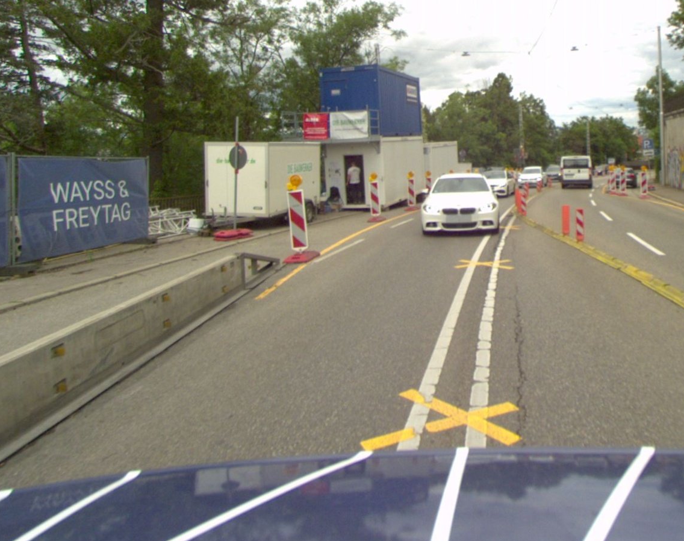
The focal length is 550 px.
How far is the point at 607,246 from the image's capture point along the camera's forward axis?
10424 millimetres

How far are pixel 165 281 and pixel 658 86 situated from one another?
39.4 meters

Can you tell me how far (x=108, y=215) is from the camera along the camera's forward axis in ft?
40.7

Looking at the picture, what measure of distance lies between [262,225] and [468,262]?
9795mm

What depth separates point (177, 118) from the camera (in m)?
17.2

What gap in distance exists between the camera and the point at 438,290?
7.76 meters

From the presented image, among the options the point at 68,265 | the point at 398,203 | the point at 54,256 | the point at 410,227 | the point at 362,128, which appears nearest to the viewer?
the point at 54,256

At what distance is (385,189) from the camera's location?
21.4 meters

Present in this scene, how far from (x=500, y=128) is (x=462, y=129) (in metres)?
17.5

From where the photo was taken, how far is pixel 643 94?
3616cm

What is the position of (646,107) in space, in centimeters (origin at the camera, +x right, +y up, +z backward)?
(2272, 1176, -3580)

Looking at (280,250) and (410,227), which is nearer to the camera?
(280,250)

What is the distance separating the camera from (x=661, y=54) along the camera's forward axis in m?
28.9

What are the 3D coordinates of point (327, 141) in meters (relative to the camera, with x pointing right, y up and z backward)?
(-0.36, 4.84, -20.71)

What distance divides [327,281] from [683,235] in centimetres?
837

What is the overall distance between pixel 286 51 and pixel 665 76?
2765cm

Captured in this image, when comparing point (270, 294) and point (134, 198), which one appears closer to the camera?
point (270, 294)

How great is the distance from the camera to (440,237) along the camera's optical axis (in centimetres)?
1332

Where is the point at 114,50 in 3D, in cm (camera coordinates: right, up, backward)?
(-583, 589, -1550)

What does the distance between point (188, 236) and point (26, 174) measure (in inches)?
204

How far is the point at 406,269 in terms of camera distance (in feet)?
31.0

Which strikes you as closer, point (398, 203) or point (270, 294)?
point (270, 294)

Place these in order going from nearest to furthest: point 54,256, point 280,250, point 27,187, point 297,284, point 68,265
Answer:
point 297,284, point 27,187, point 54,256, point 68,265, point 280,250
